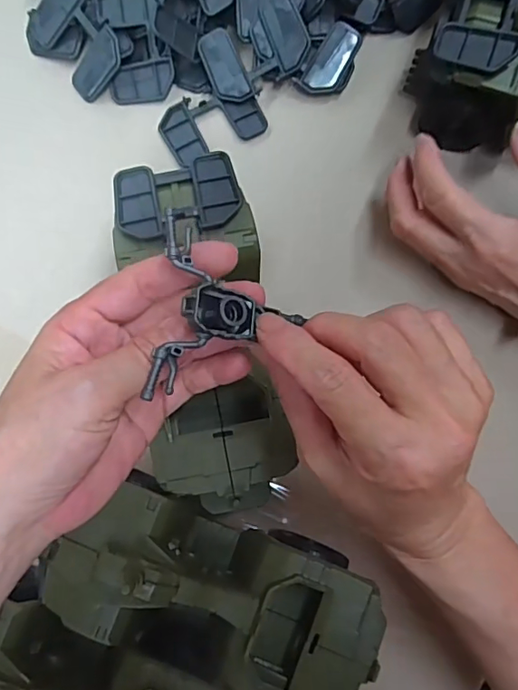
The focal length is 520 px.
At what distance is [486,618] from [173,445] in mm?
169

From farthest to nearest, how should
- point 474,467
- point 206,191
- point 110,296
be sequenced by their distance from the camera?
1. point 474,467
2. point 206,191
3. point 110,296

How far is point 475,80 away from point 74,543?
13.43 inches

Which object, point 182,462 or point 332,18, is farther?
point 332,18

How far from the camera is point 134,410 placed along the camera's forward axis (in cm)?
23.1

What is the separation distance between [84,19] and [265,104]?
132mm

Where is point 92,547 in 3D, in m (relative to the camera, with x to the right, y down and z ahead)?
(-0.086, 0.106, 0.262)

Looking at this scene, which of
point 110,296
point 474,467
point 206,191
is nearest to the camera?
point 110,296

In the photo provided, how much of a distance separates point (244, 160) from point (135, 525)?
252 mm

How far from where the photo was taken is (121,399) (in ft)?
0.634

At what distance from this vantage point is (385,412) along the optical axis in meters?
0.186

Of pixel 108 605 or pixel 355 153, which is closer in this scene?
pixel 108 605

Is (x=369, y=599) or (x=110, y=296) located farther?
(x=369, y=599)

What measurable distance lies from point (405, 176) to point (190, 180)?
5.11 inches

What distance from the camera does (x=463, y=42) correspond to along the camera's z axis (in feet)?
1.042

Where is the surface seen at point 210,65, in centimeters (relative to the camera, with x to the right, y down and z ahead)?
(-3.3, -18.8, 36.5)

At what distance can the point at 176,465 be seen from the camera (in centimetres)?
27.2

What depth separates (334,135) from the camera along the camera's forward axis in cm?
37.8

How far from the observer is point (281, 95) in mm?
380

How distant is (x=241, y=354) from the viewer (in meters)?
0.238

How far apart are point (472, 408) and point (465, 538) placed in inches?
2.87

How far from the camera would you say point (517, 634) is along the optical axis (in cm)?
23.2

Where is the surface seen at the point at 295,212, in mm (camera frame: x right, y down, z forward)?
(25, -90, 366)
